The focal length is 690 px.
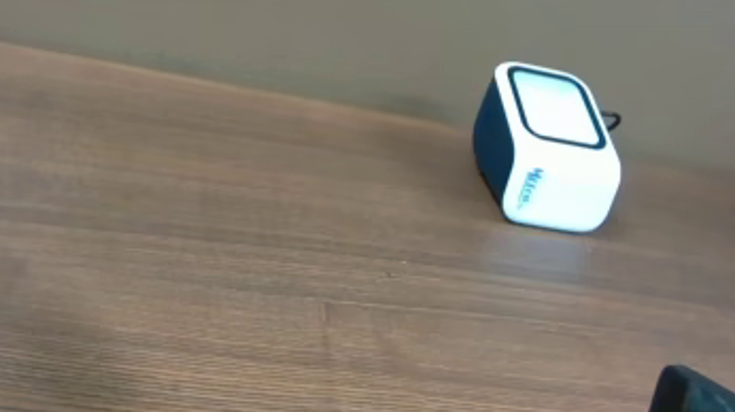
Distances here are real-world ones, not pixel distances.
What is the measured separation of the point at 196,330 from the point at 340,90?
0.358m

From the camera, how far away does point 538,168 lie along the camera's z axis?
0.521 meters

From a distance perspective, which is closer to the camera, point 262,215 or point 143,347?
point 143,347

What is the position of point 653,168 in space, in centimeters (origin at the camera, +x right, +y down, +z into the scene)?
(28.4, -3.8, 71.6)

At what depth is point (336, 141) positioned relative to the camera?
1.903ft

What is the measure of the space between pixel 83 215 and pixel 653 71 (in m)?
0.554

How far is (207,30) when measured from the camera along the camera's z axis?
0.609 meters

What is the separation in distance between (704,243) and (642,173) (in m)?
0.116

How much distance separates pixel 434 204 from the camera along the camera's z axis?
0.534 meters

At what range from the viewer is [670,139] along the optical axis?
29.23 inches

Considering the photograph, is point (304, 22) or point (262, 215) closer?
point (262, 215)

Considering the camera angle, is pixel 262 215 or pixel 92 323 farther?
pixel 262 215

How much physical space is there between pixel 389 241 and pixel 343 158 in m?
0.109

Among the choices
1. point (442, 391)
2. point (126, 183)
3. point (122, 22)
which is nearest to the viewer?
point (442, 391)

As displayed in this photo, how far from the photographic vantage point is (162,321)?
352mm

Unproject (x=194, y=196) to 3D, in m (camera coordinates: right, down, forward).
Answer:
(-0.117, -0.006, 0.455)

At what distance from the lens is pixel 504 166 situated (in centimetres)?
53.8

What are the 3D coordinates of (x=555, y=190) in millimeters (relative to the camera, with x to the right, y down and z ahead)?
(139, -13, 530)

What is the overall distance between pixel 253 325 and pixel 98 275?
3.51 inches

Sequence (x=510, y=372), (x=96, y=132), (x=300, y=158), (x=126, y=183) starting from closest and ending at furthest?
(x=510, y=372), (x=126, y=183), (x=96, y=132), (x=300, y=158)

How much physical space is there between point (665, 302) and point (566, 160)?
0.120 m

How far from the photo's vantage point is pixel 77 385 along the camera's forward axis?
0.304 metres

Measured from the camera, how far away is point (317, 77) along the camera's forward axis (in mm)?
650
